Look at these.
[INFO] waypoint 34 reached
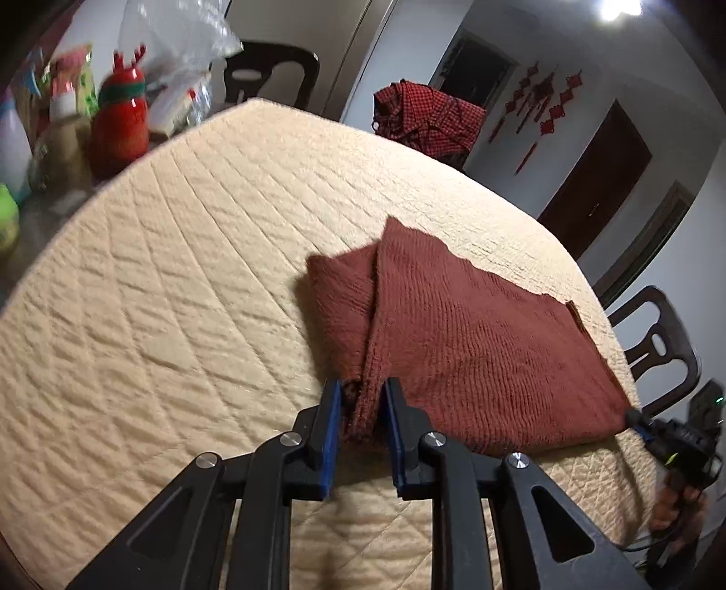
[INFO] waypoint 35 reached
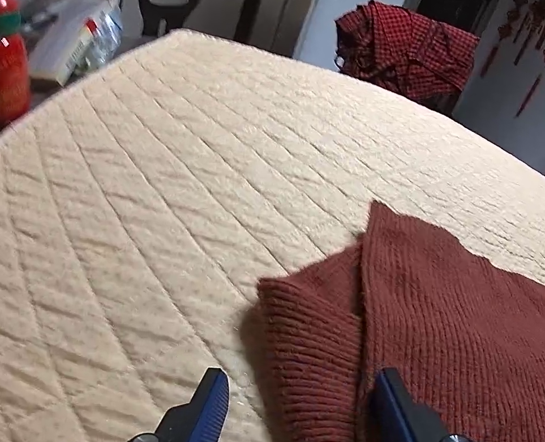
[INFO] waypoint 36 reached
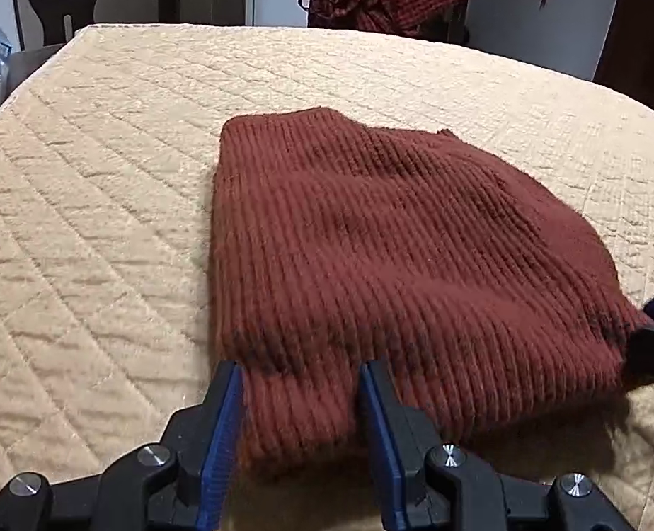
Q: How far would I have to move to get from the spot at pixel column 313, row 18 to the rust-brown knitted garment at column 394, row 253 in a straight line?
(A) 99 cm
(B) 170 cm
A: A
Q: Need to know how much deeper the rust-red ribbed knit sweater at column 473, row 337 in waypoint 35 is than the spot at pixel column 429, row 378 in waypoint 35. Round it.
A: 2 cm.
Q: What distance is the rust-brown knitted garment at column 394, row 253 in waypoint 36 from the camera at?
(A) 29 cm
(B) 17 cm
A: B
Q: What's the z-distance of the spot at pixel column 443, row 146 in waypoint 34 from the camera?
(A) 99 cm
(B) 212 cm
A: A
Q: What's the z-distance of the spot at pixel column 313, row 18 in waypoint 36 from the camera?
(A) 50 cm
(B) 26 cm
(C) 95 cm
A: C
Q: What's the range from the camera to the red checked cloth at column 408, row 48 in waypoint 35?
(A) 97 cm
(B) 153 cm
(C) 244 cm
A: A
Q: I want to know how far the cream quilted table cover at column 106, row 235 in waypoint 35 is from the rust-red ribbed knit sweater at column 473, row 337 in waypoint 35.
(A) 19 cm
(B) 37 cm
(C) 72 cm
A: A
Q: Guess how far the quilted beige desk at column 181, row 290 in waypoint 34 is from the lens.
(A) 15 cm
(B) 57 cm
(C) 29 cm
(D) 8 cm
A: A
